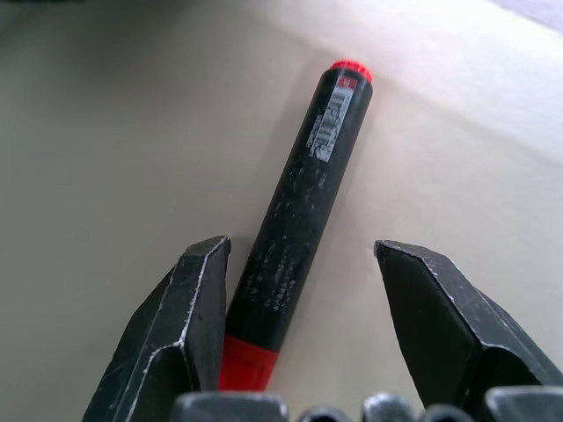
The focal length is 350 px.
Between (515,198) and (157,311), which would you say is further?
(515,198)

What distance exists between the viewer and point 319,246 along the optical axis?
4.39 inches

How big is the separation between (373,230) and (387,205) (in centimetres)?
1.1

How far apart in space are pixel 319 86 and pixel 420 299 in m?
0.076

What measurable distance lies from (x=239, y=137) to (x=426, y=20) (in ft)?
0.303

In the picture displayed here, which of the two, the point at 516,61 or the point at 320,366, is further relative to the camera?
the point at 516,61

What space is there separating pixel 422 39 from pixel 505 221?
7.7 cm

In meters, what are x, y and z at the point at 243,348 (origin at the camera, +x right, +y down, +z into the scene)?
(-0.009, 0.037, 0.094)

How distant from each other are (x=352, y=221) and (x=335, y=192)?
0.50 inches

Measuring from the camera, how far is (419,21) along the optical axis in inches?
5.46

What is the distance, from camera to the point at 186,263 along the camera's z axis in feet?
0.259

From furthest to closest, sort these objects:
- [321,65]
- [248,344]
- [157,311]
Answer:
[321,65] > [248,344] > [157,311]

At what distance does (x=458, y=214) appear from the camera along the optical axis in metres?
0.119

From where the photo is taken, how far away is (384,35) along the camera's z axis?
0.135m

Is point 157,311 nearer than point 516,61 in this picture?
Yes

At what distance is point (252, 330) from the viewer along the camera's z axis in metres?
0.095

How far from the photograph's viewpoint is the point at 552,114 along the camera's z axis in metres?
0.134

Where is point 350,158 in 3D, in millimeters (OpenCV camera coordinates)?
(25, -18, 120)

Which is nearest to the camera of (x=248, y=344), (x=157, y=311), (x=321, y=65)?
(x=157, y=311)

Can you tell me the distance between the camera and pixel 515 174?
0.126m

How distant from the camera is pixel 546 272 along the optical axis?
0.383ft

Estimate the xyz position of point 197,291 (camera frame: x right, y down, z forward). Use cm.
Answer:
(-1.6, 1.6, 6.8)

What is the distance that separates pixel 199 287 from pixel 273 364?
0.138 feet
